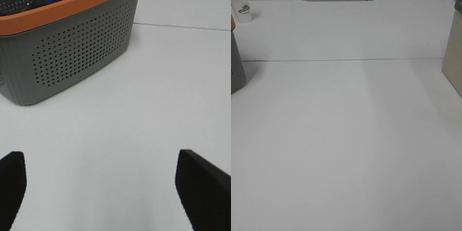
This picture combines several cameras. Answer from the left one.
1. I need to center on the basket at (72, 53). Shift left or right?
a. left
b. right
a
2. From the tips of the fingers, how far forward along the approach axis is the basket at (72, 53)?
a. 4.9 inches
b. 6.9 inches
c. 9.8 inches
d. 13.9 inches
d
